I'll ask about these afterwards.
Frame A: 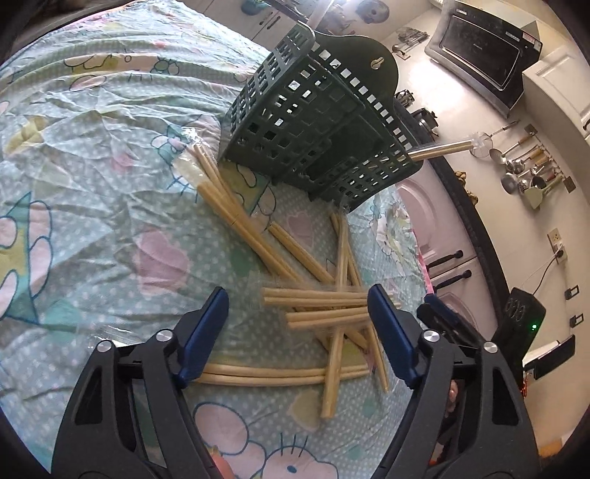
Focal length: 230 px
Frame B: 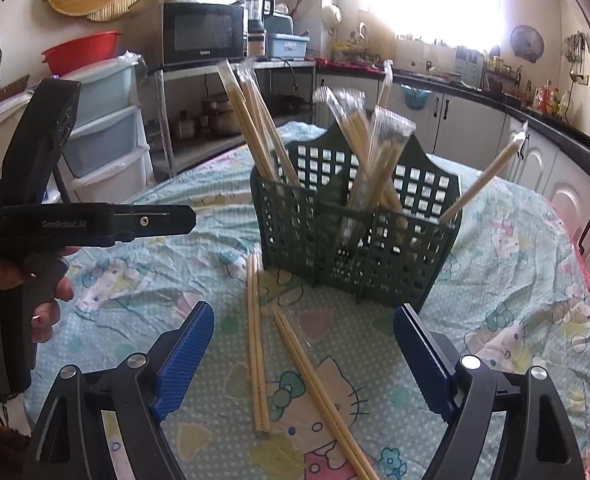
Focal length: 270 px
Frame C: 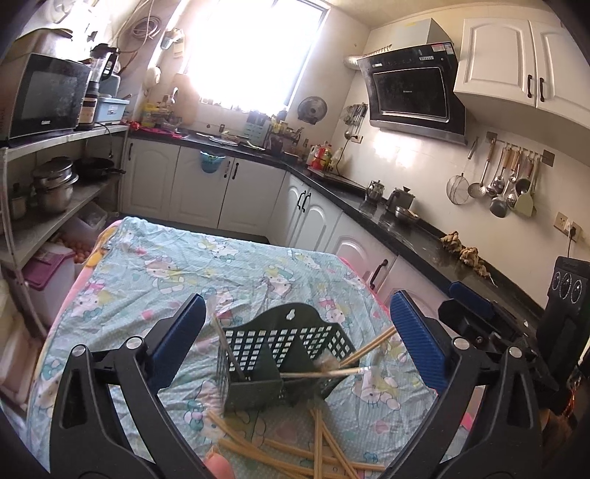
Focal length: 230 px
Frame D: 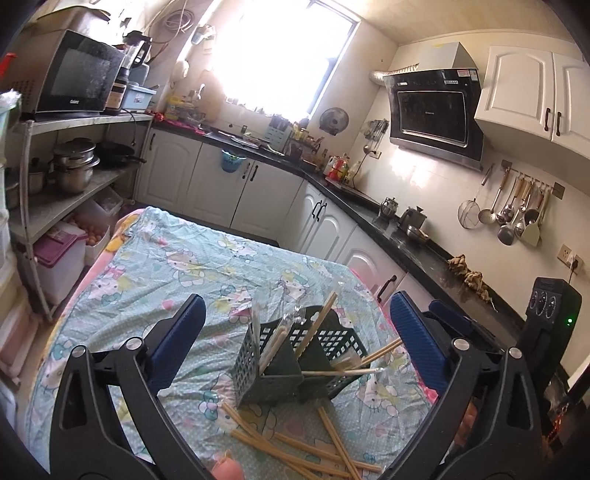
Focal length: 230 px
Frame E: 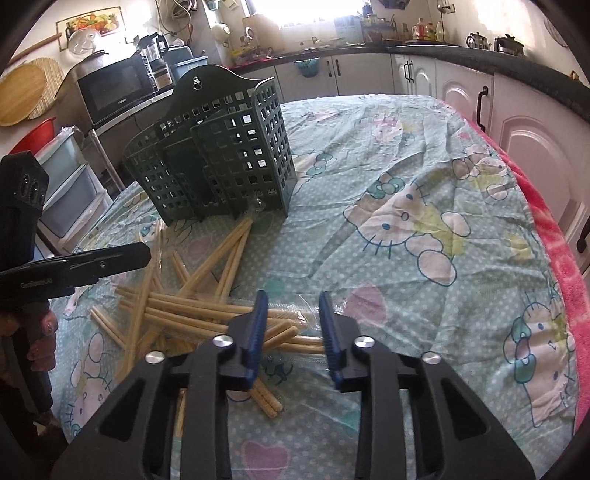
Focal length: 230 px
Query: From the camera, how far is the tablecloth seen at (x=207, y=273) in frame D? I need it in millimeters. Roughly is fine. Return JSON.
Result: {"answer_mm": 482}
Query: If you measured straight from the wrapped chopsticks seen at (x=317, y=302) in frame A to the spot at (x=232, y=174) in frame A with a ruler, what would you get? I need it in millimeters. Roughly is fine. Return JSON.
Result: {"answer_mm": 115}
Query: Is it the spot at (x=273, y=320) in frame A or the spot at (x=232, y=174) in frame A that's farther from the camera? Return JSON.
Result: {"answer": "spot at (x=232, y=174) in frame A"}
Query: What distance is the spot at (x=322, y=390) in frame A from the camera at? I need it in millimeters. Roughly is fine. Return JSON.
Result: {"answer_mm": 132}
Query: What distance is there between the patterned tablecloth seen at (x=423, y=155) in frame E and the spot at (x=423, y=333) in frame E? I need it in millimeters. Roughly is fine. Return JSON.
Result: {"answer_mm": 223}
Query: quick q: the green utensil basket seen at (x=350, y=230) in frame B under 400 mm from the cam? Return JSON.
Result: {"answer": true}
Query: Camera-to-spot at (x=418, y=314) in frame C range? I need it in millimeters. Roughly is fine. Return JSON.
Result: {"answer_mm": 86}
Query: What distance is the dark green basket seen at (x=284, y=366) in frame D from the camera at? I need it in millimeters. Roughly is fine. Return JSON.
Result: {"answer_mm": 261}
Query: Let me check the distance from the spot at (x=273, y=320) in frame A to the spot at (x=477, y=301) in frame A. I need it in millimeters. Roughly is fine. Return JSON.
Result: {"answer_mm": 550}
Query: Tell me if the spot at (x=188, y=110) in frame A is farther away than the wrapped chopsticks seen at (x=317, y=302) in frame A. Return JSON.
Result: {"answer": true}
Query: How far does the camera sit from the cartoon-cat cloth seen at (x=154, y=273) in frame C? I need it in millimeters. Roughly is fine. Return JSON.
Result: {"answer_mm": 423}
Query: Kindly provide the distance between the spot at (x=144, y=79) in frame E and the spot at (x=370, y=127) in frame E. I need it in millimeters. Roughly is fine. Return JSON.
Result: {"answer_mm": 1125}
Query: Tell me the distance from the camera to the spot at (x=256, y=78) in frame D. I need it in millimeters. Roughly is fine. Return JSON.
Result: {"answer_mm": 1784}
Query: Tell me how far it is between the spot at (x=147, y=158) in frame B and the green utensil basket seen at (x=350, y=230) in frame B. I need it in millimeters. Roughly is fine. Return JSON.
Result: {"answer_mm": 917}
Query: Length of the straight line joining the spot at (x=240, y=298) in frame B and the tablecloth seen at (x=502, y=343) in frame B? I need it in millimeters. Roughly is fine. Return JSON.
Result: {"answer_mm": 267}
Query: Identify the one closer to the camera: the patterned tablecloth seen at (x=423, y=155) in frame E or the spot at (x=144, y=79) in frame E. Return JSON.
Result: {"answer": "patterned tablecloth seen at (x=423, y=155) in frame E"}
